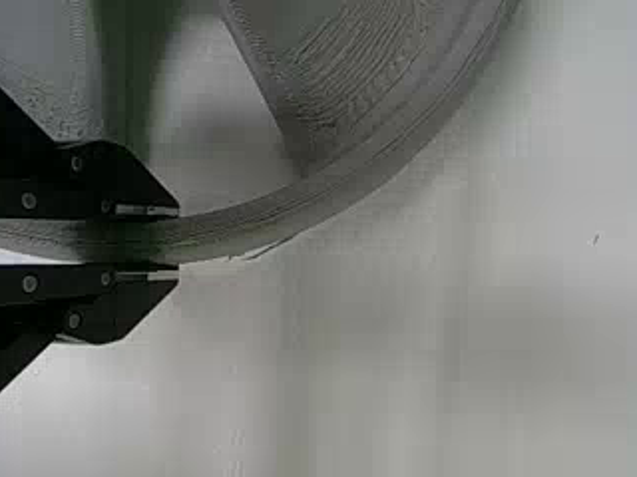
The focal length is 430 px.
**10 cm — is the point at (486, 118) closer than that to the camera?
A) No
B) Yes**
A

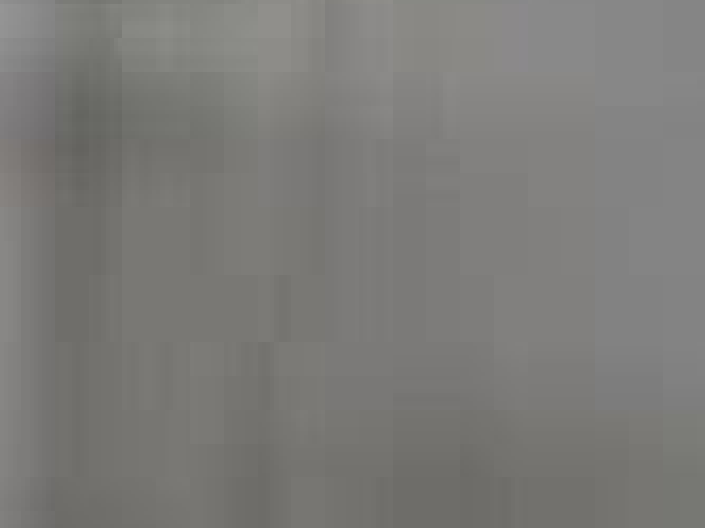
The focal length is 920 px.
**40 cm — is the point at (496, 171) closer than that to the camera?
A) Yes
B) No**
A

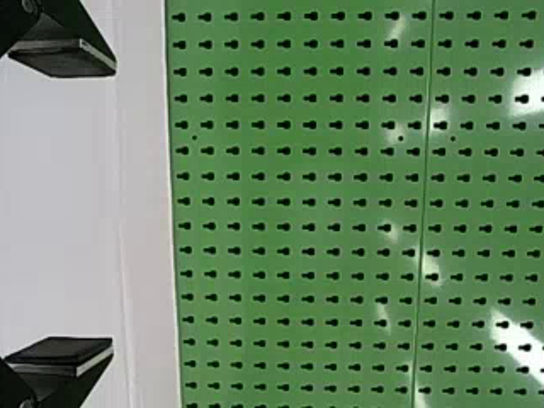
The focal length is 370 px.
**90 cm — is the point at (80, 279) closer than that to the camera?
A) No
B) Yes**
B

